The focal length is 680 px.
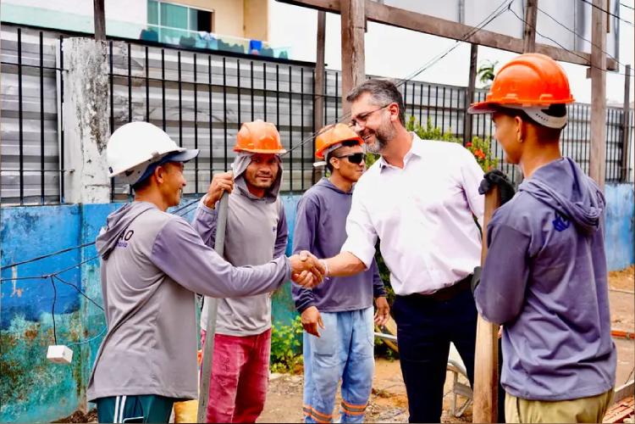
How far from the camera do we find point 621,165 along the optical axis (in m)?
15.0

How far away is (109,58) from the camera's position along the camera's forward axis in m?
6.24

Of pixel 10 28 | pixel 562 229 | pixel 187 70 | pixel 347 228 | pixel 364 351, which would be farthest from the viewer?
pixel 187 70

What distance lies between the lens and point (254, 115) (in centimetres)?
768

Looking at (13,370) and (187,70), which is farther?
(187,70)

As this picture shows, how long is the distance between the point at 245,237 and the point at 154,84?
2974 millimetres

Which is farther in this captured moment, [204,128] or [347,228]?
[204,128]

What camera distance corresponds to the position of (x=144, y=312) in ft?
9.55

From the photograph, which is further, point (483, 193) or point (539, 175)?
point (483, 193)

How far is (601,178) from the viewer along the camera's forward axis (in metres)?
9.25

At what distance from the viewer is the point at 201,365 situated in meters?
3.92

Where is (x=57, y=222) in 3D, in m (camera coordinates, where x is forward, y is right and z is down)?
(5.55, -2.12, 0.09)

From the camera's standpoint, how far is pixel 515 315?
7.73 ft

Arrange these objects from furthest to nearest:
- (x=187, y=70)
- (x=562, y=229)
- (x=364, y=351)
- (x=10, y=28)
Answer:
(x=187, y=70)
(x=10, y=28)
(x=364, y=351)
(x=562, y=229)

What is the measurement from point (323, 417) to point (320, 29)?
4.79 m

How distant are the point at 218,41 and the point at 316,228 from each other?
9.17 m

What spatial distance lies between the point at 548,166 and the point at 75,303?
14.6 ft

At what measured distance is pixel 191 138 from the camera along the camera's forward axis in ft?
23.4

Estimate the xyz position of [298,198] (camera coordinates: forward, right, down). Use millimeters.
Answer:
(7770, -218, -160)

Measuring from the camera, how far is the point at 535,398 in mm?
2291

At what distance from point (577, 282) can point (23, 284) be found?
4.40 meters

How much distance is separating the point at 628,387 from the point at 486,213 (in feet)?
13.5

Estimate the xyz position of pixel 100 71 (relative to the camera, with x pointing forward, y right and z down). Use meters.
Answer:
(5.79, -1.85, -1.19)
